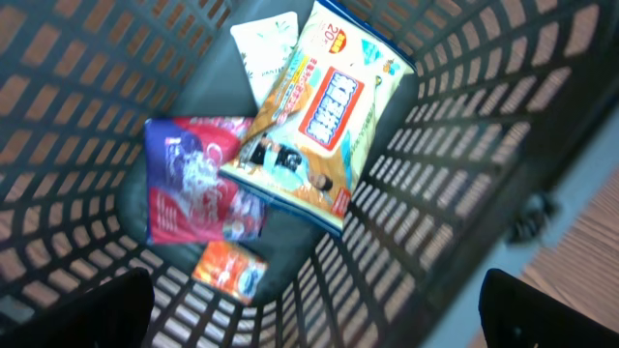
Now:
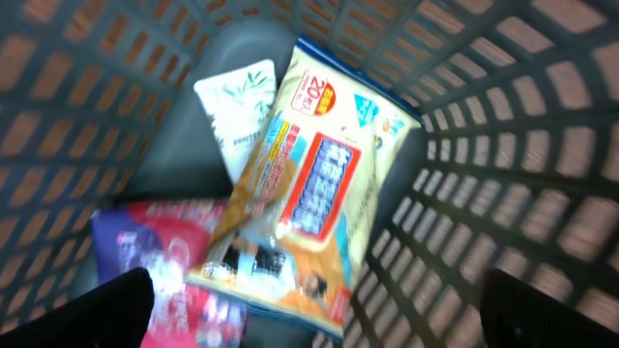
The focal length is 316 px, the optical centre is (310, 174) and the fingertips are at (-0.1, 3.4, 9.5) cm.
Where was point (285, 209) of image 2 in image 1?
[303, 120]
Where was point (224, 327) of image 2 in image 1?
[247, 218]
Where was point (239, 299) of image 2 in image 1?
[260, 188]
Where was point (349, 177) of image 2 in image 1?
[354, 102]
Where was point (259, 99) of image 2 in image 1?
[284, 41]
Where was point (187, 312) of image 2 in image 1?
[217, 204]
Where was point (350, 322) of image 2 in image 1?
[349, 220]
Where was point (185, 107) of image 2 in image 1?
[222, 46]
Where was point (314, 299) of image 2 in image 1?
[322, 194]
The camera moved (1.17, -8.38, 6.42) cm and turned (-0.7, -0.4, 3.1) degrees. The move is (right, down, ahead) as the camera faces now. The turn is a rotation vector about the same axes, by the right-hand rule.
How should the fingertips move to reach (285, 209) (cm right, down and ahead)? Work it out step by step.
Match in image 1: (303, 120)
Lens distortion: small
With the camera's turn undone = (303, 120) rotated by (0.7, 0.4, -3.1) degrees = (302, 116)
Shift in y = 116 - 209 = -93 px
Pixels from centre = 116 - 174 = -58 px
Depth = (focal length * move down - pixels from centre * move ahead) / shift = (316 * (-8.38) - (-58) * 6.42) / (-93) = (-2648.08 - (-372.36)) / (-93) = -2275.72 / (-93) = 24.5 cm
Right of the camera = (x - centre x) * depth / focal length = (285 - 310) * 24.5 / 316 = -1.9 cm
Down from the camera = (y - centre y) * depth / focal length = (209 - 174) * 24.5 / 316 = 2.7 cm
From the fingertips = (right, down, depth) - fingertips = (-1.9, 2.7, 24.5) - (-0.1, 3.4, 9.5) = (-1.8, -0.7, 15.0) cm
Is that point where the fingertips would close? no
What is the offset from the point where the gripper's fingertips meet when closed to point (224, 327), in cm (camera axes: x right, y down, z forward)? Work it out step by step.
Match in image 1: (247, 218)
Lens distortion: small
With the camera's turn undone = (247, 218) rotated by (0.7, 0.4, -3.1) degrees = (252, 217)
Shift in y = 217 - 327 = -110 px
Pixels from centre = 217 - 174 = 43 px
Depth = (focal length * move down - pixels from centre * move ahead) / shift = (316 * (-8.38) - 43 * 6.42) / (-110) = (-2648.08 - 276.06) / (-110) = -2924.14 / (-110) = 26.6 cm
Right of the camera = (x - centre x) * depth / focal length = (224 - 310) * 26.6 / 316 = -7.2 cm
Down from the camera = (y - centre y) * depth / focal length = (327 - 174) * 26.6 / 316 = 12.9 cm
From the fingertips = (right, down, depth) - fingertips = (-7.2, 12.9, 26.6) - (-0.1, 3.4, 9.5) = (-7.1, 9.5, 17.1) cm
Is that point where the fingertips would close? no
